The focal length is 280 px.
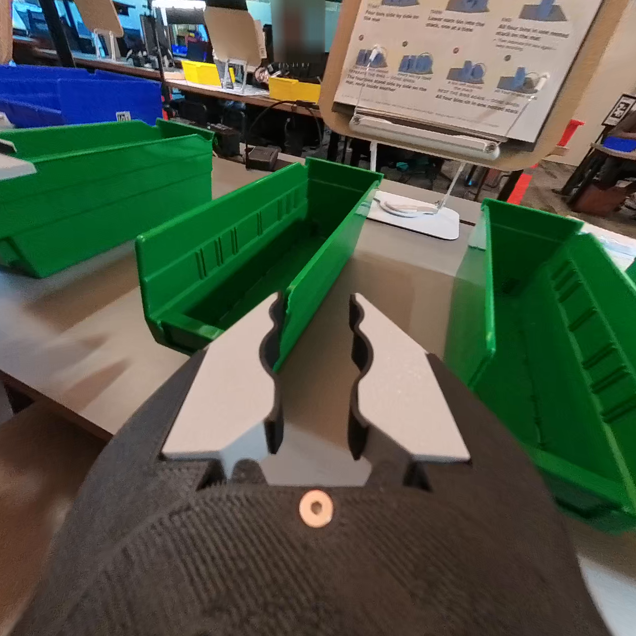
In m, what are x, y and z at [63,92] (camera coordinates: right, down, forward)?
(-0.499, -0.442, 0.541)

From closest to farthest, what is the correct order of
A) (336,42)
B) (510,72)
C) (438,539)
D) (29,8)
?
1. (438,539)
2. (510,72)
3. (336,42)
4. (29,8)

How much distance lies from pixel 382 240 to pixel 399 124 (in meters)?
0.165

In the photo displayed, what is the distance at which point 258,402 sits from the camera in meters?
0.075

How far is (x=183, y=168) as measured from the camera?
37.9cm

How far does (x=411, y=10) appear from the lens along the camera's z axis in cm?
36.9

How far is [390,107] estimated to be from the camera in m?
0.398

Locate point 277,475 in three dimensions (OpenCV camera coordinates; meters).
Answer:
(-0.025, 0.099, 0.173)

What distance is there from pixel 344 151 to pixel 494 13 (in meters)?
2.519

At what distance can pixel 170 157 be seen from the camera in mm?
353

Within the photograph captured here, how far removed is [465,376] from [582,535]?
0.416 feet

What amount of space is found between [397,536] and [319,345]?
212 millimetres

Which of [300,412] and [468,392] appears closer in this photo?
[468,392]

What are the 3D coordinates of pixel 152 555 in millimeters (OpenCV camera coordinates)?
(-27, 38, 44)

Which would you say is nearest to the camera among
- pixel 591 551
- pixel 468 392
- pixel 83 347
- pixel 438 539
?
pixel 438 539

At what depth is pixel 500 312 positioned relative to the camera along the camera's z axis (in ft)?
1.092

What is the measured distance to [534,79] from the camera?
346 mm

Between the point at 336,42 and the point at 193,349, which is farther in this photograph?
the point at 336,42

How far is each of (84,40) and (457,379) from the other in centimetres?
539.8

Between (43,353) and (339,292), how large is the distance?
0.270 m

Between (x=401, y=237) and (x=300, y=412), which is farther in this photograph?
(x=401, y=237)

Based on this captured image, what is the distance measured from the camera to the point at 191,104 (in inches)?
26.08

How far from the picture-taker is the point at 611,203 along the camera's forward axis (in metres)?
3.253
